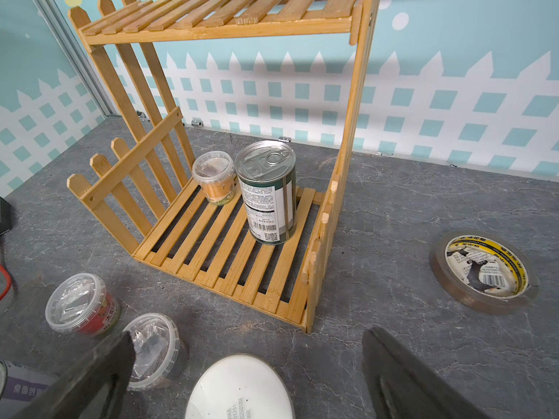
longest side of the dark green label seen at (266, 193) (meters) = 0.140
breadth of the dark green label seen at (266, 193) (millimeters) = 71
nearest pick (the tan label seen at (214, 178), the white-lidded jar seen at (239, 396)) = white-lidded jar
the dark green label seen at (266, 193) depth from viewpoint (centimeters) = 29.9
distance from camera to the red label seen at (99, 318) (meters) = 0.323
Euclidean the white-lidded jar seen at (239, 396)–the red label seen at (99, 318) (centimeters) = 22.8
